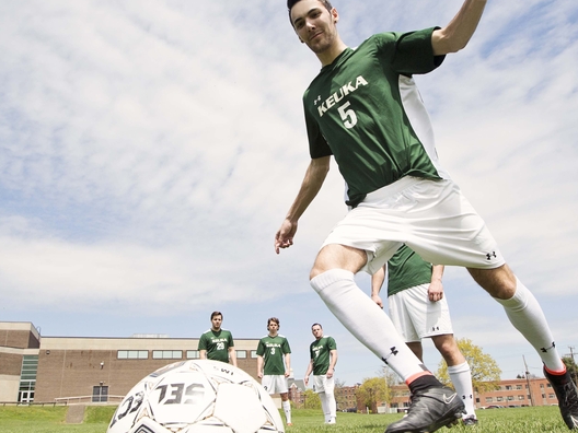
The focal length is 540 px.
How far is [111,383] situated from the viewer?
7096 centimetres

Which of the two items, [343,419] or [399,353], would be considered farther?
[343,419]

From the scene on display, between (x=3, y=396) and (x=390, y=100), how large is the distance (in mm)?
78237

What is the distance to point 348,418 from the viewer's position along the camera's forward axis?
20.4 m

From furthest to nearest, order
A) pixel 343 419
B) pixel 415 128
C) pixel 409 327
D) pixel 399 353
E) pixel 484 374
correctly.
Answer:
pixel 484 374 → pixel 343 419 → pixel 409 327 → pixel 415 128 → pixel 399 353

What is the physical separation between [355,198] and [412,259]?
4470 millimetres

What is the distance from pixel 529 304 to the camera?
4541 mm

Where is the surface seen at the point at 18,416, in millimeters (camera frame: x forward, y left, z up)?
(36966, 18508, -13676)

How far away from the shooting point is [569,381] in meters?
4.99

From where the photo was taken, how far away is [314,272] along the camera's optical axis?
3913mm

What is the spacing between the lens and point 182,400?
2.33 m

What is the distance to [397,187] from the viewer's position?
4.11 m

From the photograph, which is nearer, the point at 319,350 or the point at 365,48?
the point at 365,48

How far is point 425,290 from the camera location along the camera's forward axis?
26.8 feet

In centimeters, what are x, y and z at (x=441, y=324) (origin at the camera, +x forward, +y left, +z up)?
(753, -216, -152)

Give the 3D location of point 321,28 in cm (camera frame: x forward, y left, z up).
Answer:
(443, -27, 155)

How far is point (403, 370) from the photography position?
362 centimetres

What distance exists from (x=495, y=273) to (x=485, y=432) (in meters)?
2.12

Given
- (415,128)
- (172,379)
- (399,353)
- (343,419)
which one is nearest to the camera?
(172,379)

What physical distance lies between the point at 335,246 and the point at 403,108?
1315mm

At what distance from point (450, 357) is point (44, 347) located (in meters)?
74.0

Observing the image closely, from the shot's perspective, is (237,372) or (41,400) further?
(41,400)

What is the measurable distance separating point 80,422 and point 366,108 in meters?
29.8
